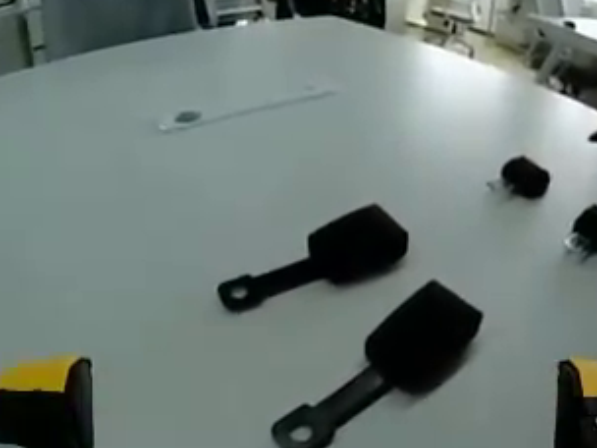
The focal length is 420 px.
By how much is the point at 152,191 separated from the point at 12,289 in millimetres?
185

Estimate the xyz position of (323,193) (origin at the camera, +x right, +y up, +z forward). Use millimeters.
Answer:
(25, 31, 427)

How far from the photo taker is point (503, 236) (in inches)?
14.47

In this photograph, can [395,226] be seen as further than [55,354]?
Yes

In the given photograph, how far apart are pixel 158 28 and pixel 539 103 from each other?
3.259 ft

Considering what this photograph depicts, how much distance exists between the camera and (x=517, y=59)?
319.9 centimetres

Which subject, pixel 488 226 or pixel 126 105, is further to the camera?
pixel 126 105

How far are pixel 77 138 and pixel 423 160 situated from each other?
0.48 metres

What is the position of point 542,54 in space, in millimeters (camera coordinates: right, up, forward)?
(1419, 947, 1959)

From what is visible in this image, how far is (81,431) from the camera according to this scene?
0.08 metres

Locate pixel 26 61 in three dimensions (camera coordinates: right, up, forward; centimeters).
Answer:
(-208.1, 112.7, 247.1)

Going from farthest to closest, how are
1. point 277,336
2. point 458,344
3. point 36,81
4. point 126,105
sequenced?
point 36,81 > point 126,105 > point 277,336 > point 458,344

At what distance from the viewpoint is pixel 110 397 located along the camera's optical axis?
240mm

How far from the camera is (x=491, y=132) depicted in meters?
0.55

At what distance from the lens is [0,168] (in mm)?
466

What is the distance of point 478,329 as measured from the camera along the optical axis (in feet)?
0.85

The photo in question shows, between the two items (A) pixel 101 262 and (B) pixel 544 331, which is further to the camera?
(A) pixel 101 262

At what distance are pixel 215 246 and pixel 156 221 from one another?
0.07 metres

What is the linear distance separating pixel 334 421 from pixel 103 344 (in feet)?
0.56

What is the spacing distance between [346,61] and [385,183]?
0.47 m

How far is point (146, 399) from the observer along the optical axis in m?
0.24

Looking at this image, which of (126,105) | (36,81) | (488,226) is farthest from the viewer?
(36,81)

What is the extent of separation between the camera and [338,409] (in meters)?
0.24
